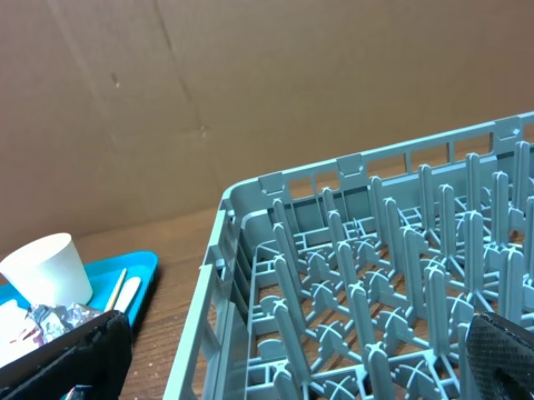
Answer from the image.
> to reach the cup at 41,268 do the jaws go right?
no
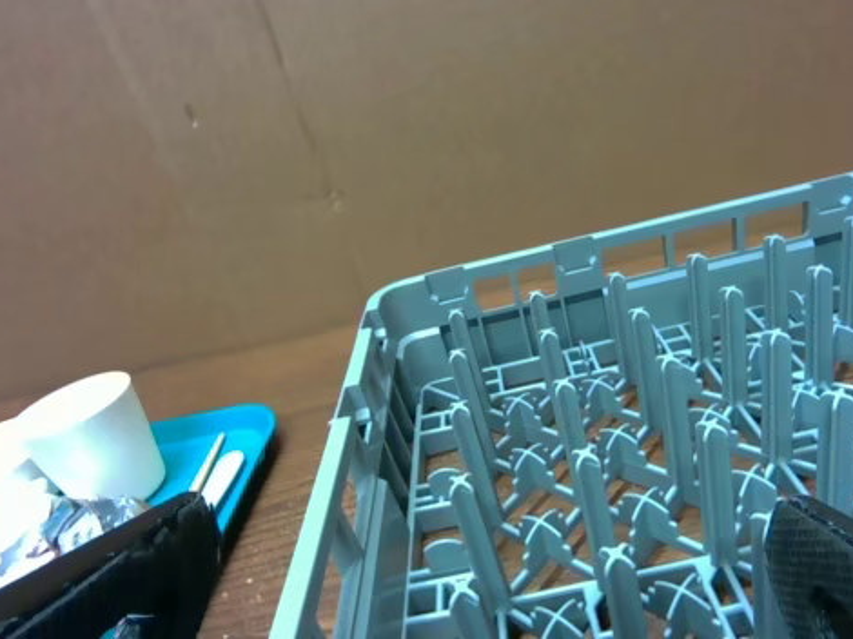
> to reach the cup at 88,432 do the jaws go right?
no
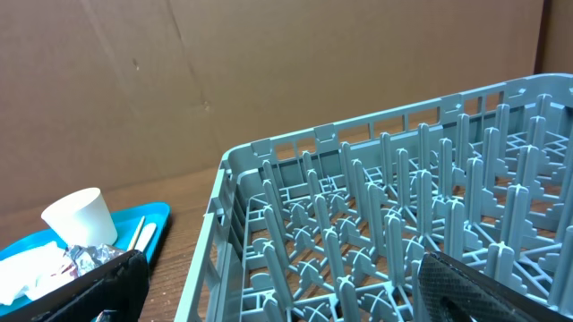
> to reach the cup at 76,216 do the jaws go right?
no
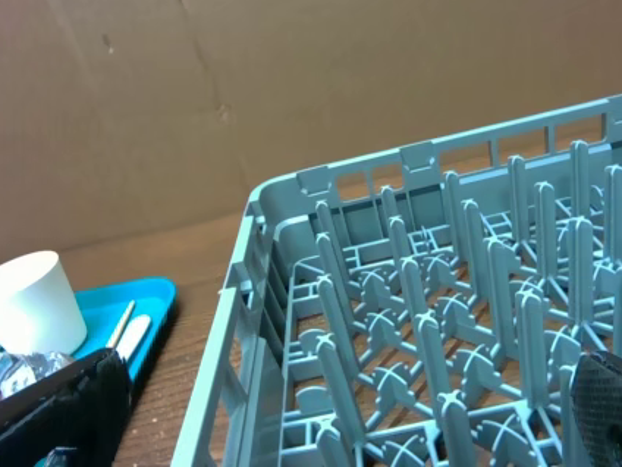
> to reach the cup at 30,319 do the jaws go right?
no
